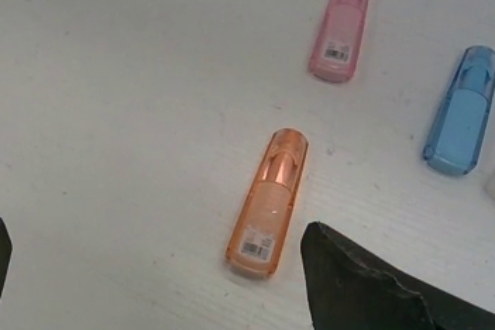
Do you know how wide the blue marker at (x=460, y=124) is?
~25 mm.
How far does the blue marker at (x=460, y=124) sit from the pink marker at (x=334, y=57)?
~78 mm.
